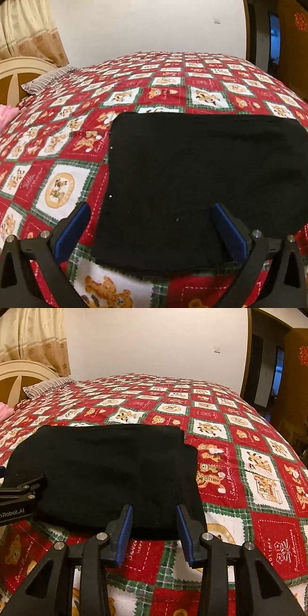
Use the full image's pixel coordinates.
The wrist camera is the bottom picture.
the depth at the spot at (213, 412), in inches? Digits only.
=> 15
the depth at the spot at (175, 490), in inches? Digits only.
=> 5
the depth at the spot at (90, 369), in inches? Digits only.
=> 66
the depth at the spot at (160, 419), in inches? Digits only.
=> 13
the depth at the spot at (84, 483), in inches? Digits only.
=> 5
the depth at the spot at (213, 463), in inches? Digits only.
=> 8
